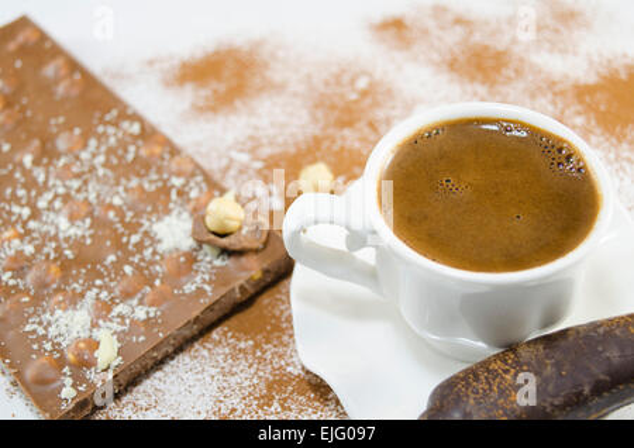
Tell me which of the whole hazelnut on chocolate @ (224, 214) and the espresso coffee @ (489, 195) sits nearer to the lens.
espresso coffee

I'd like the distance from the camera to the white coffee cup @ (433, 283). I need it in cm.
27.2

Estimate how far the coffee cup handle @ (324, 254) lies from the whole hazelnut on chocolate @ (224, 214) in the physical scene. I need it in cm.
5.3

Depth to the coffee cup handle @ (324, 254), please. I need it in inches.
11.8

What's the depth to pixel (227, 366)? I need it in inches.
13.1

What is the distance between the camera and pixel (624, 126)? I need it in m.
0.381

